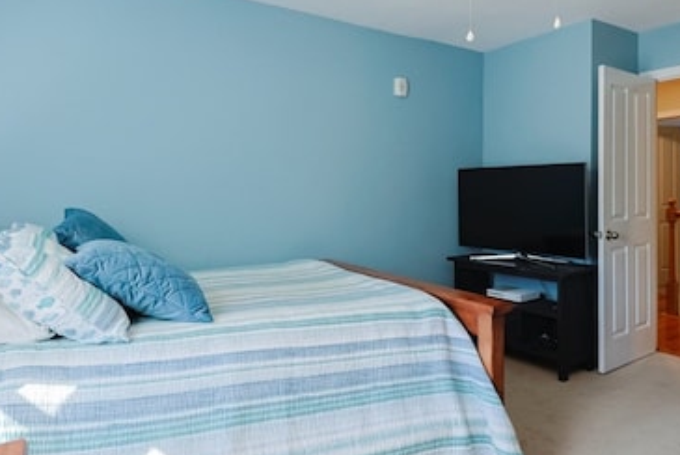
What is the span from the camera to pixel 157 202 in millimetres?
2877

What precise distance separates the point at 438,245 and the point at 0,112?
9.64ft

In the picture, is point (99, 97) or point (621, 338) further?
point (621, 338)

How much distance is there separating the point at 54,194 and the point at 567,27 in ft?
11.3

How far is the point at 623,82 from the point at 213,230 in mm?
2887

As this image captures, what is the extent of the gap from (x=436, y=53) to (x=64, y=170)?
273cm

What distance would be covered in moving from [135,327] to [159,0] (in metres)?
1.95

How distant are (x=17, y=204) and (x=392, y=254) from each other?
2340mm

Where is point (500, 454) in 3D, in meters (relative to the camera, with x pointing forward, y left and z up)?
(1.96, -0.62, -0.86)

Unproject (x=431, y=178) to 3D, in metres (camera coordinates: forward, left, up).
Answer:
(3.90, -0.73, 0.40)

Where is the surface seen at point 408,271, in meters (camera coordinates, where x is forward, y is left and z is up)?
(3.86, -0.54, -0.32)

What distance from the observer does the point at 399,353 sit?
192 cm

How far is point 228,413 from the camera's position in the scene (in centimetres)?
165

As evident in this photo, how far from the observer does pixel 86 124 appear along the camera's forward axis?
105 inches

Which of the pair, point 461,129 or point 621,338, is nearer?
point 621,338

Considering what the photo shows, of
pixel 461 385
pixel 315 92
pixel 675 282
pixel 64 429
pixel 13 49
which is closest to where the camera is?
pixel 64 429

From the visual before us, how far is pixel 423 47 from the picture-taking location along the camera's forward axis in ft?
12.5

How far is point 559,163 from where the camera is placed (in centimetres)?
353

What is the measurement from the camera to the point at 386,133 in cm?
365

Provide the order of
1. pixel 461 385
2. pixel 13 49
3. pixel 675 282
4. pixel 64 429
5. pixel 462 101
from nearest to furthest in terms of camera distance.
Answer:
1. pixel 64 429
2. pixel 461 385
3. pixel 13 49
4. pixel 462 101
5. pixel 675 282

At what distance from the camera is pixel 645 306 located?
3595mm

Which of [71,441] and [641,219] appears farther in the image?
[641,219]

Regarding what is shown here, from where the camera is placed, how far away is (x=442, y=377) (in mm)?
1971
